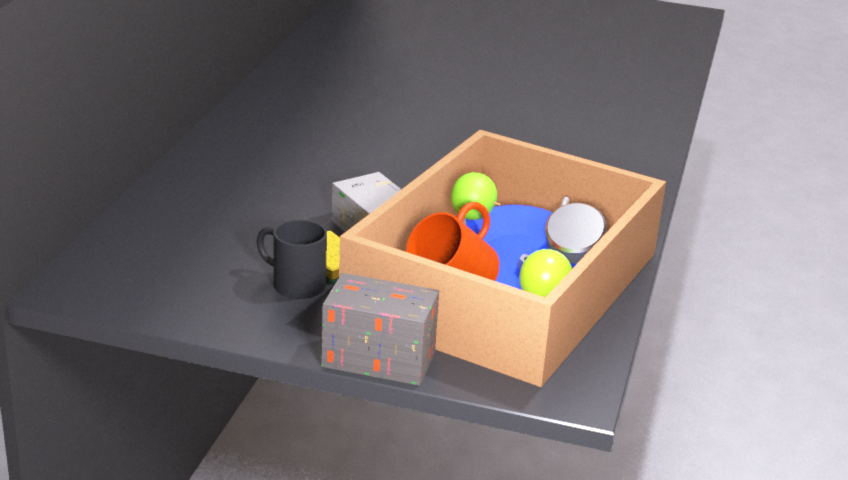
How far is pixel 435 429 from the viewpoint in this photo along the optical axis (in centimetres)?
276.9

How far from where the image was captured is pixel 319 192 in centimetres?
212.2

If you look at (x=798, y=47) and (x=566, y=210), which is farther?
(x=798, y=47)

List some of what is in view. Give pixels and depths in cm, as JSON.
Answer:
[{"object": "can", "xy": [574, 230], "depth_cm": 187.7}]

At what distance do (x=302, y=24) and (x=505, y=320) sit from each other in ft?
4.073

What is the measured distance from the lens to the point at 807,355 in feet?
10.104

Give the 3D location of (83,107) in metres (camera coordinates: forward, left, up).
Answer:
(1.908, 0.477, 0.186)

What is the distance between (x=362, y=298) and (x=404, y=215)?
0.772 feet

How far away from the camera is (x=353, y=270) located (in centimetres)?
177.4

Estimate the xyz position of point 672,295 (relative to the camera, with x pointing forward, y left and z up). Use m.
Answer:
(3.276, -0.598, -0.134)

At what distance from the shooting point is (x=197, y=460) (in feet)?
8.587

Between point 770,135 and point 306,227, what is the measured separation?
2.568 m

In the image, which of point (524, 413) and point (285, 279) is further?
point (285, 279)

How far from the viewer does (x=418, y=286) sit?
1712mm

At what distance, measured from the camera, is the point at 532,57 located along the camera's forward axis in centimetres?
266.1

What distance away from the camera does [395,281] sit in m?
1.747

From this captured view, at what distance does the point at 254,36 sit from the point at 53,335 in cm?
78.9

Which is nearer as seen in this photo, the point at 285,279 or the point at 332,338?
the point at 332,338
